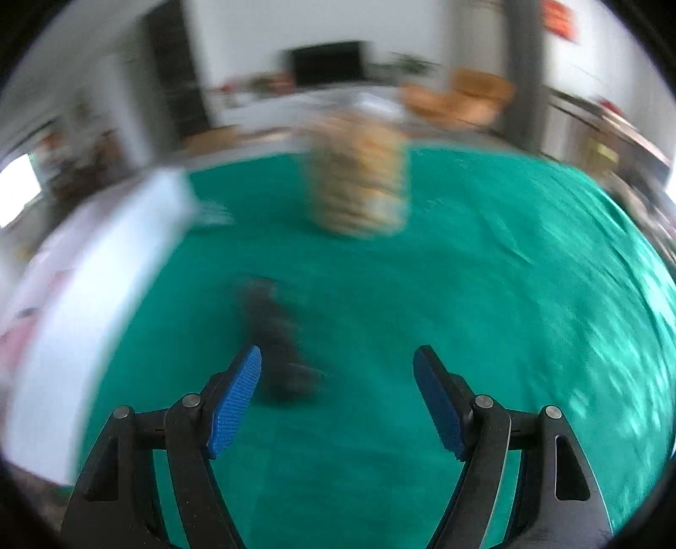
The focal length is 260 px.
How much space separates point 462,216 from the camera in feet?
0.984

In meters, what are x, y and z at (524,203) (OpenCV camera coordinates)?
(0.291, -0.116, 0.312)

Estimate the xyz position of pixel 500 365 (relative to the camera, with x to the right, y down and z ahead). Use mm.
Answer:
(131, 69, 170)

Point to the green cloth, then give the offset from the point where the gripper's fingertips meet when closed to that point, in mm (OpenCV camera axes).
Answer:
[486, 296], offset (140, -21, 86)

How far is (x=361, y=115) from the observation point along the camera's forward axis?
0.219 meters

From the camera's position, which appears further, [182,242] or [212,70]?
[212,70]

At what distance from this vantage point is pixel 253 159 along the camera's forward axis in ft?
1.687

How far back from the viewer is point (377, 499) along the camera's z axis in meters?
0.120

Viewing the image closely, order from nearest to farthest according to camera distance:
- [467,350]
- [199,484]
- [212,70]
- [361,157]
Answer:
[199,484]
[467,350]
[361,157]
[212,70]

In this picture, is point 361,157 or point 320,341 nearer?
point 320,341

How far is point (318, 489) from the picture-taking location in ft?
0.423

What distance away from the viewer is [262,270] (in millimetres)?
271

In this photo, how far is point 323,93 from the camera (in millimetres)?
2213

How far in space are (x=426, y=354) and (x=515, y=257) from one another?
0.223 m

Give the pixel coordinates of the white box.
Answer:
(97, 287)

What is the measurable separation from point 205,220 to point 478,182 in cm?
43.9

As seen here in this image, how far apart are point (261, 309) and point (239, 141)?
9.189ft

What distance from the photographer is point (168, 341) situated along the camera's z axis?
21.9cm

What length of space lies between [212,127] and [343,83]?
160.8 cm
